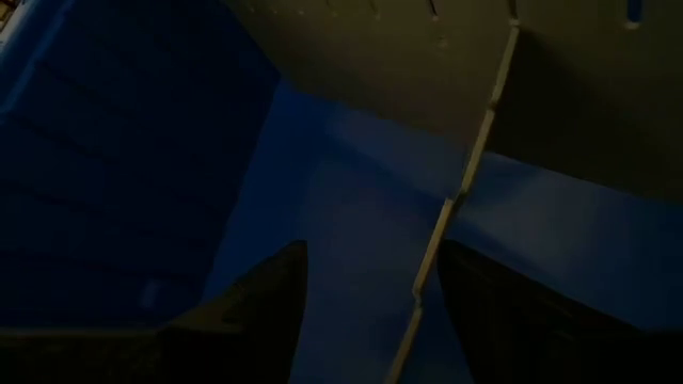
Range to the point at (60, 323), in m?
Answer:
0.209 m
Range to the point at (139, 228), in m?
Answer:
0.243 m
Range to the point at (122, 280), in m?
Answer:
0.238 m
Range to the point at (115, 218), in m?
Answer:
0.228 m
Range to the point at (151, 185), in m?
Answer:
0.246 m
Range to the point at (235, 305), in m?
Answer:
0.064 m
